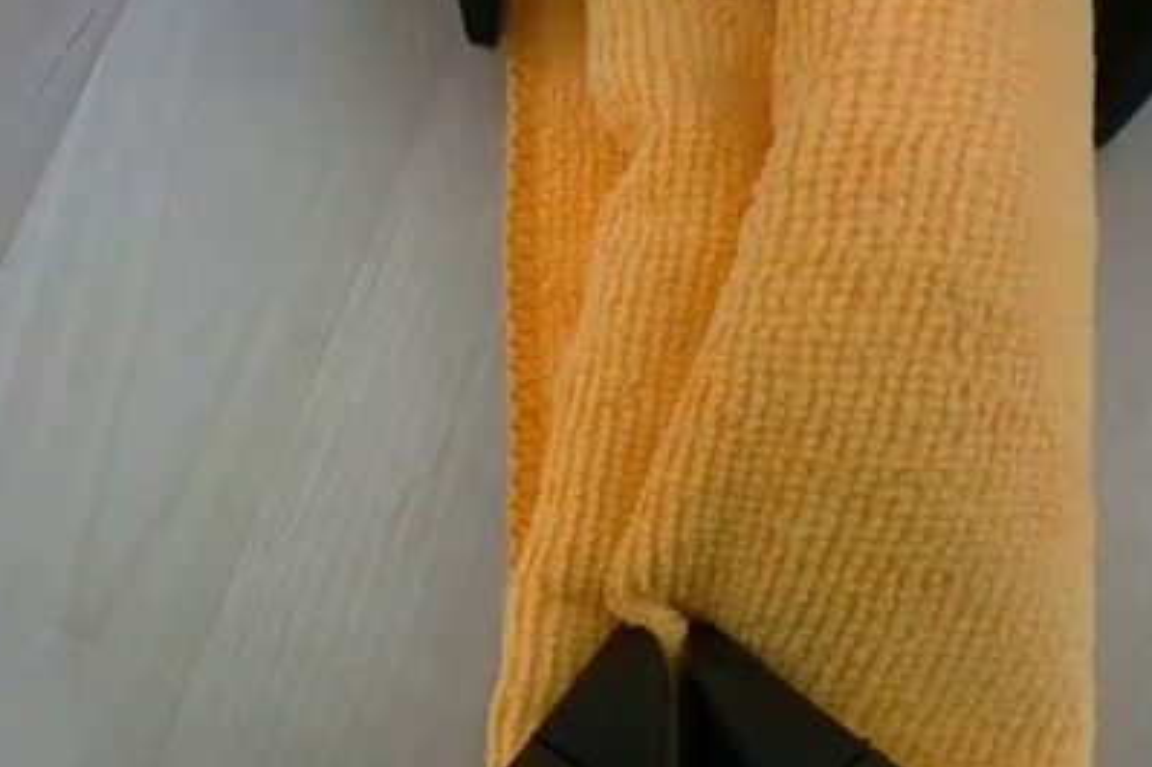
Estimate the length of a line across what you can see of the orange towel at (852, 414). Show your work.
True span ≈ 6.7 cm
Opposite edges: (515, 406), (1088, 420)
Apparent span = sqrt((1088 - 515)^2 + (420 - 406)^2) = 573 px
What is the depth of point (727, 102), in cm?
11.1
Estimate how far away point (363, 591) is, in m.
0.12
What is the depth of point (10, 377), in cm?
12.5
